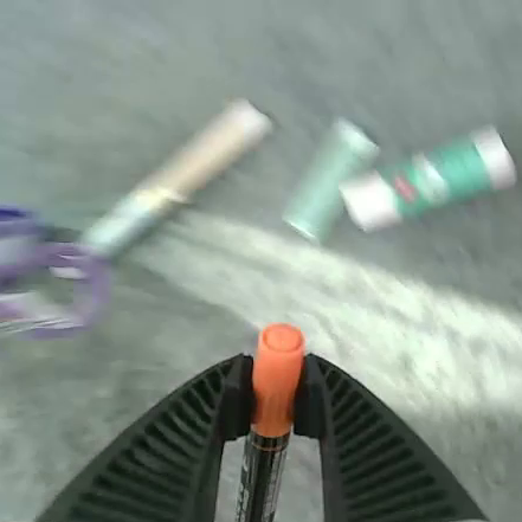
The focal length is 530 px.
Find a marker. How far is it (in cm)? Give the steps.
Pixel: (275, 380)
Edge pixels: (245, 443), (285, 450)
Size in the image = sqrt((285 - 245)**2 + (450 - 443)**2) = 41 px
True size ~ 1.0 cm
Distance = focal length * true size / size in the image = 530 * 1.0 / 41 = 12.9 cm
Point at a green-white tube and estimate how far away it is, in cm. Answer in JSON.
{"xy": [431, 180], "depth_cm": 26.1}
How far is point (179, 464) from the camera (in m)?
0.092
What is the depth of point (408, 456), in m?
0.097
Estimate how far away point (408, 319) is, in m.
0.272
